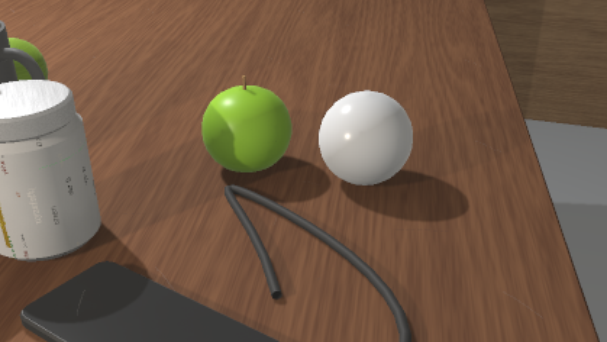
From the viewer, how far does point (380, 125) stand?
1.603ft

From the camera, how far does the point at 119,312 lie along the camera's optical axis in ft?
1.249

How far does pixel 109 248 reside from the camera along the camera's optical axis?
1.489 ft

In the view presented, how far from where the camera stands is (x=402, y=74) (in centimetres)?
73.8

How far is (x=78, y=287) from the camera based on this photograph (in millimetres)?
401

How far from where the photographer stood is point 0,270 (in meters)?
0.432

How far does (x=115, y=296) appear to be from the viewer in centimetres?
39.4

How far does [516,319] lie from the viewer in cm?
38.8

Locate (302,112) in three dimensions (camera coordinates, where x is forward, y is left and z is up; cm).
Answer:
(65.5, 0.2, 5.2)

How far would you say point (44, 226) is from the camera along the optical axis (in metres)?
0.426
